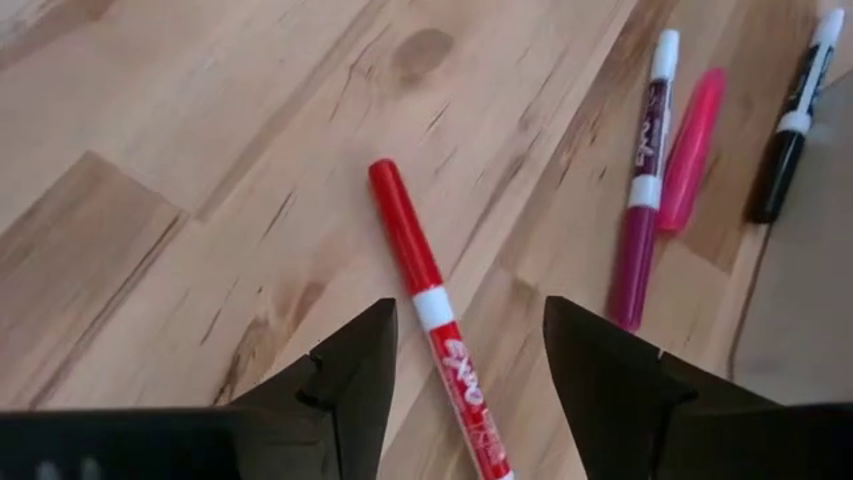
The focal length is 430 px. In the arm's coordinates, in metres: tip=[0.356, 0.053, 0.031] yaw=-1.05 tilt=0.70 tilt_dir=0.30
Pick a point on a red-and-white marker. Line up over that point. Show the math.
Red-and-white marker: pixel (424, 284)
Where the gripper would land: (451, 329)
Error right in the picture ≈ -0.009 m
Error up in the picture ≈ 0.014 m
Picture right, in the arm's axes = (cos(yaw), sin(yaw)) = (cos(-1.05), sin(-1.05)) = (0.498, -0.867)
Picture up, in the arm's axes = (-sin(yaw), cos(yaw)) = (0.867, 0.498)
Move = error right × picture right + error up × picture up = -0.009 × (0.498, -0.867) + 0.014 × (0.867, 0.498) = (0.008, 0.015) m
Goal = tip + move = (0.356, 0.053) + (0.008, 0.015) = (0.364, 0.068) m
Length of the move = √(0.008² + 0.015²) = 0.017 m
Lined up to begin with (within 0.02 m)? 0.017 < 0.02, so yes
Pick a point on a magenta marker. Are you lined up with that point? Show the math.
Magenta marker: pixel (647, 184)
Where the gripper would land: (451, 329)
Error right in the picture ≈ 0.076 m
Error up in the picture ≈ 0.057 m
Picture right, in the arm's axes = (cos(yaw), sin(yaw)) = (cos(-1.05), sin(-1.05)) = (0.498, -0.867)
Picture up, in the arm's axes = (-sin(yaw), cos(yaw)) = (0.867, 0.498)
Move = error right × picture right + error up × picture up = 0.076 × (0.498, -0.867) + 0.057 × (0.867, 0.498) = (0.087, -0.038) m
Goal = tip + move = (0.356, 0.053) + (0.087, -0.038) = (0.443, 0.015) m
Length of the move = √(0.087² + (-0.038)²) = 0.095 m
Lined up (within 0.02 m)? 0.095 ≥ 0.02, so no
